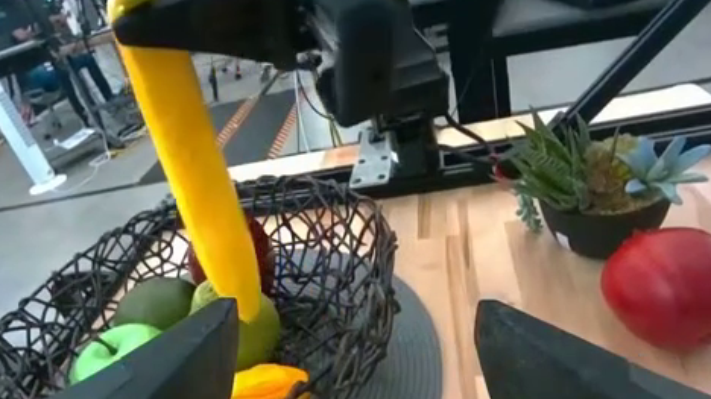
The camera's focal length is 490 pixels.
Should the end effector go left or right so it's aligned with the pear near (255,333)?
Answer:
left
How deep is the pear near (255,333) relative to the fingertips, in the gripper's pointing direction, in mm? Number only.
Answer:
220
